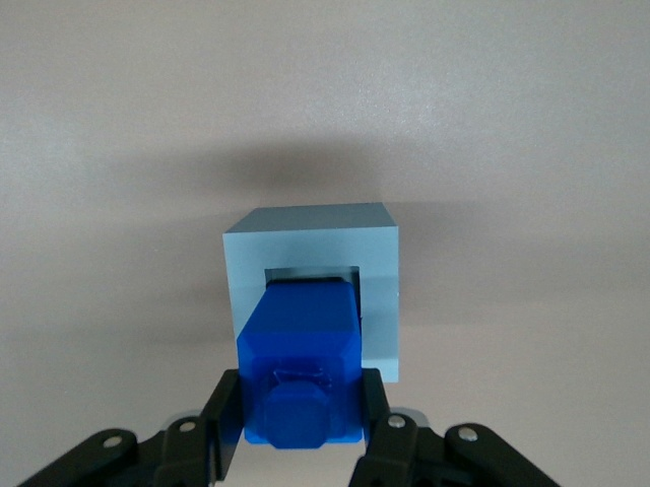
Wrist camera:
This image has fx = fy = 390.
how far away is the point at x=606, y=275 from the camera in this shot
(Unit: cm) No need to be exact. Tell me briefly.
29 cm or so.

i need the depth for the point at x=56, y=171
(Unit: cm) No need to be exact. Answer in a sentence.
It's about 28 cm away.

Of the point at x=388, y=292 and the point at x=635, y=286, which is a longer way from the camera? Answer in a sentence.
The point at x=635, y=286 is deeper.

The point at x=289, y=455 or the point at x=549, y=162, farther from camera? Tell me briefly.
Farther: the point at x=289, y=455

I want to know how far the point at x=561, y=370 is from the camera. (Unit: cm) No need to be exact. Tell me briefly.
Depth: 30 cm.

The point at x=635, y=286 is how far from the point at x=289, y=455? (Unit: cm) No need to be exact. Tell me briefly.
Somewhere around 30 cm.

